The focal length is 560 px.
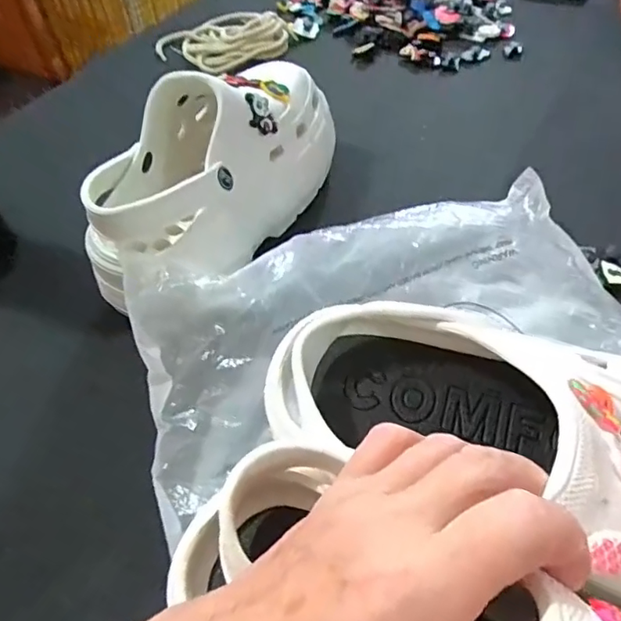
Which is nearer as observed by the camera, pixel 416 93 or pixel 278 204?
pixel 278 204

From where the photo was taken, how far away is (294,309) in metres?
0.329

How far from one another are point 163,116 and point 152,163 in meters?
0.035

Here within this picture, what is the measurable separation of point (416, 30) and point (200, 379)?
19.74 inches

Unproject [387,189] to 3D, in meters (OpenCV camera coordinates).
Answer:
(0.067, -0.106, 0.492)

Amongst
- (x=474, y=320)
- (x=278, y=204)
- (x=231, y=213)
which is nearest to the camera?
(x=474, y=320)

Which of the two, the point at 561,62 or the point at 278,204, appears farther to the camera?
the point at 561,62

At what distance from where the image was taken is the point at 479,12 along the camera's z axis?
2.145 feet

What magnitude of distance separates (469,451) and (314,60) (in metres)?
0.555

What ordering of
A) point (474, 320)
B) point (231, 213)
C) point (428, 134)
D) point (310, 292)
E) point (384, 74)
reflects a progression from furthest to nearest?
point (384, 74) > point (428, 134) > point (231, 213) > point (310, 292) > point (474, 320)

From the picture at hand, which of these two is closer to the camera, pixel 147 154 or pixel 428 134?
pixel 147 154

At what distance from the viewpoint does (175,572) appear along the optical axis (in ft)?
0.722

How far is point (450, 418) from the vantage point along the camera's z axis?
0.871ft

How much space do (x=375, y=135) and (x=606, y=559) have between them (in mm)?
417

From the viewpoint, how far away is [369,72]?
1.972 ft

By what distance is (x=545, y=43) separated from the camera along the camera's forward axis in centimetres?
61.3

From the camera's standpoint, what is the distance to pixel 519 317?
0.348 metres

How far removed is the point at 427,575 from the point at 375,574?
0.014 metres

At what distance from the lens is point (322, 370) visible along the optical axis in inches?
11.11

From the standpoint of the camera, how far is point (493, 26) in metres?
0.635

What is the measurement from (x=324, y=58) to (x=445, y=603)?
0.605 meters

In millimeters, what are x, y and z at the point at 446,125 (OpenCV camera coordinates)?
(132, -178, 543)

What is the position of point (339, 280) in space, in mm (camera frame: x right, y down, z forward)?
(18, -19, 349)
